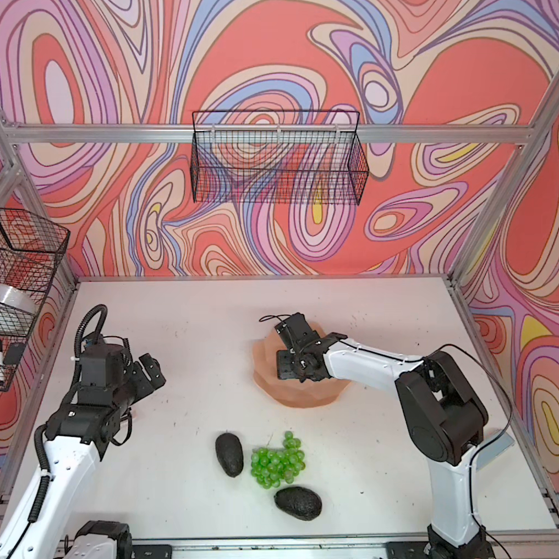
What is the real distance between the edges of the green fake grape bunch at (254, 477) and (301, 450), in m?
0.114
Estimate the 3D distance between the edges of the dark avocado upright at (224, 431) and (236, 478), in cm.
9.6
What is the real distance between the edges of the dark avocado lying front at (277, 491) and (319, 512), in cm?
8.9
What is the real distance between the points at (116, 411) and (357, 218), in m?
0.853
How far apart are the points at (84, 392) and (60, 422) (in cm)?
6.2
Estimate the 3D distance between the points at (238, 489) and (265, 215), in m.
0.705
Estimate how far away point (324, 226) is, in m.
1.157
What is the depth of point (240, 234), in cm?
117.1
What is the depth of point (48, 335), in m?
1.141
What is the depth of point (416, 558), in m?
0.755
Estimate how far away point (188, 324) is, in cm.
112.9
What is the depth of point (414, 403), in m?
0.539
